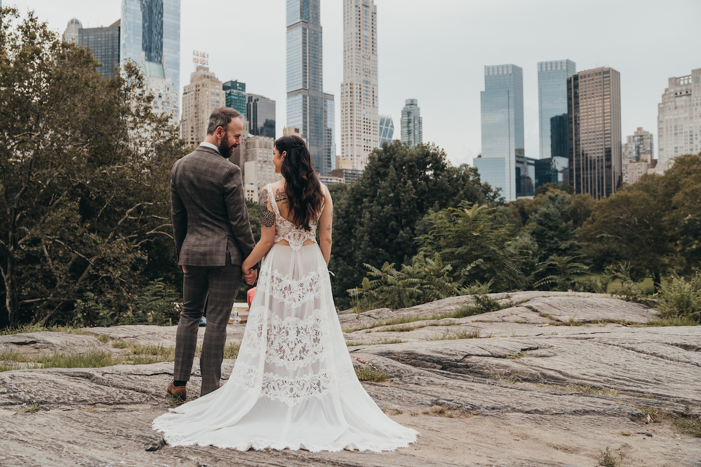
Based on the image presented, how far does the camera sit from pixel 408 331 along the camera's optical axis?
783 centimetres

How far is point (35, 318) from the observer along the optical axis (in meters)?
18.1

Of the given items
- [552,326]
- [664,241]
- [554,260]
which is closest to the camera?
[552,326]

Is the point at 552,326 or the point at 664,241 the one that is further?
the point at 664,241

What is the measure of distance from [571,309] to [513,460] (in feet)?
20.2

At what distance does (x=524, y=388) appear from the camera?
4605 mm

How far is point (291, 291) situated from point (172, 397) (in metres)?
1.38

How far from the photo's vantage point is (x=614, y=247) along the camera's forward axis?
38.1 m

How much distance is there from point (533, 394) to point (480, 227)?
952cm

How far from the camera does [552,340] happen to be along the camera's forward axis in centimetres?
611

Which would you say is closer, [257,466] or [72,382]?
[257,466]

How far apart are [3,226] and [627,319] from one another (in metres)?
21.5

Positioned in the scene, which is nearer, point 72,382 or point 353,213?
point 72,382

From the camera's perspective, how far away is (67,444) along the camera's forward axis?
3.09m

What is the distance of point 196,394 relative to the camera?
14.3ft

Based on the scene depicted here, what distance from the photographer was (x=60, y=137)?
1858cm

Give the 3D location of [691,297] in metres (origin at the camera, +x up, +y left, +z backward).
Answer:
(-1.05, -5.60, -8.05)

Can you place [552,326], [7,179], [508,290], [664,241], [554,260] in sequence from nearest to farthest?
[552,326], [508,290], [554,260], [7,179], [664,241]

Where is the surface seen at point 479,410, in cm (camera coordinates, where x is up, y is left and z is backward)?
(-149, -109, -413)

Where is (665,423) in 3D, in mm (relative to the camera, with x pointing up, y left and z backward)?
(-1528, -2532, -3938)

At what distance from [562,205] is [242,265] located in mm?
28747

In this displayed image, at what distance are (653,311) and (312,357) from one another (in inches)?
289

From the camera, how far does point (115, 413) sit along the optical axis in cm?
382
